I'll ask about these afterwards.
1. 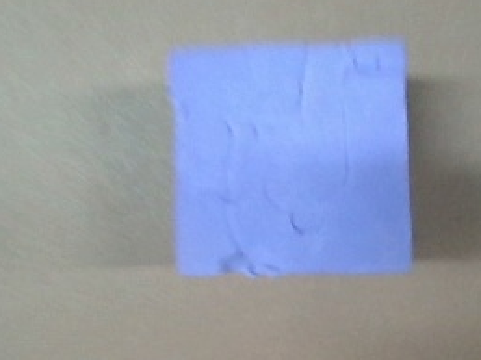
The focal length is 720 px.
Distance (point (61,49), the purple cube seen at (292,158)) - 105 millimetres
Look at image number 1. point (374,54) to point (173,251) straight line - 103 millimetres
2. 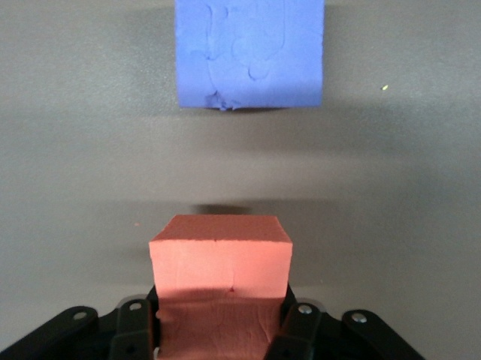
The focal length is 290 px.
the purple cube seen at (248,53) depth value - 119 millimetres
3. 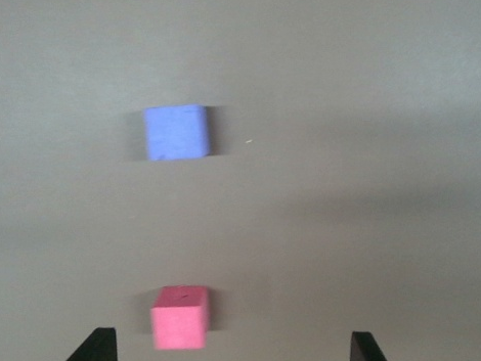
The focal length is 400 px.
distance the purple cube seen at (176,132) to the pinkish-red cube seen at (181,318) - 229 millimetres
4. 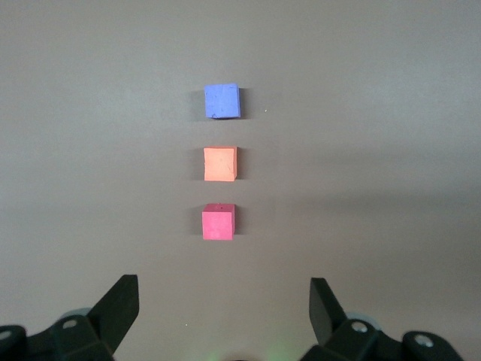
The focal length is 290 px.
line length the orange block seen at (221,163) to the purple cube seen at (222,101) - 115 millimetres
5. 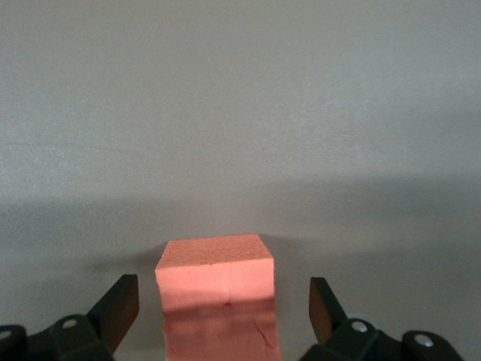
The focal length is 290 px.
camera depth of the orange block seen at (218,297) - 141 millimetres
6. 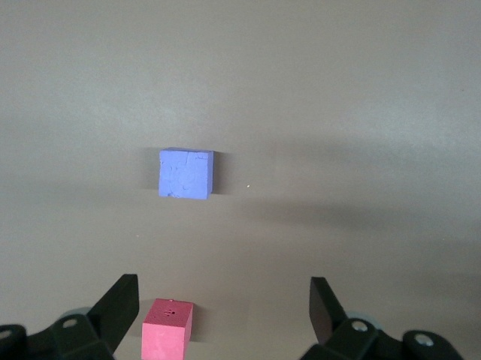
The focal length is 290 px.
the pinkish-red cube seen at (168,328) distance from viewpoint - 399 millimetres
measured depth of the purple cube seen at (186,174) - 361 millimetres
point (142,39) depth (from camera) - 388 millimetres
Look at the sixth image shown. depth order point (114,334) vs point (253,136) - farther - point (253,136)
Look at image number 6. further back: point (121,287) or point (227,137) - point (227,137)
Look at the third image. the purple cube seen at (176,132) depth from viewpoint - 449 millimetres
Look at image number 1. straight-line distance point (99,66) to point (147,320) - 87 millimetres
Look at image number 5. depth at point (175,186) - 181 millimetres
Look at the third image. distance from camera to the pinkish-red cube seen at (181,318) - 489 millimetres
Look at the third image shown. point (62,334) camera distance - 561 millimetres
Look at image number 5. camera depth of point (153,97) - 178 millimetres
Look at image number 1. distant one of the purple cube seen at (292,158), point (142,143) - point (142,143)
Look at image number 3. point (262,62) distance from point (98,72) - 200 millimetres
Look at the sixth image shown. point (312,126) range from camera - 404 millimetres
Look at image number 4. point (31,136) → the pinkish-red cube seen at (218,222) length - 452 millimetres
